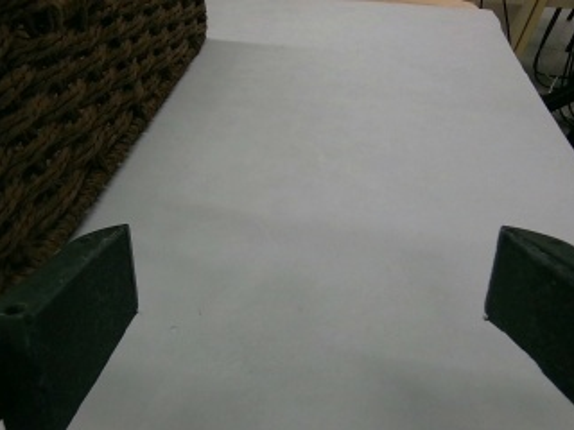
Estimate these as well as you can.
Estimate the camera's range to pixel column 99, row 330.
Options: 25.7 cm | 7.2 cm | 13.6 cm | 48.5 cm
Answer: 7.2 cm
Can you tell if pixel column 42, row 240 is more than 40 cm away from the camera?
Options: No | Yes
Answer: No
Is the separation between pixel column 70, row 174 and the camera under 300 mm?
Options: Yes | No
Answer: Yes
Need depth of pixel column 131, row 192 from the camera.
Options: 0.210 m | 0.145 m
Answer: 0.210 m
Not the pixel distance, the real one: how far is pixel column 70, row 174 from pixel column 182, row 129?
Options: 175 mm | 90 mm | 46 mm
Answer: 90 mm
